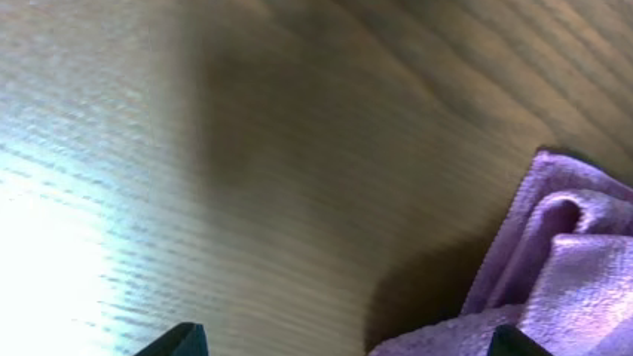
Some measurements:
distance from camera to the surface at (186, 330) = 3.5 inches
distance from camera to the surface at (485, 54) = 7.6 inches
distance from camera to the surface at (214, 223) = 6.9 inches
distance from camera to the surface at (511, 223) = 8.2 inches
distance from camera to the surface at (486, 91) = 7.7 inches
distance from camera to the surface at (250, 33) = 6.5 inches
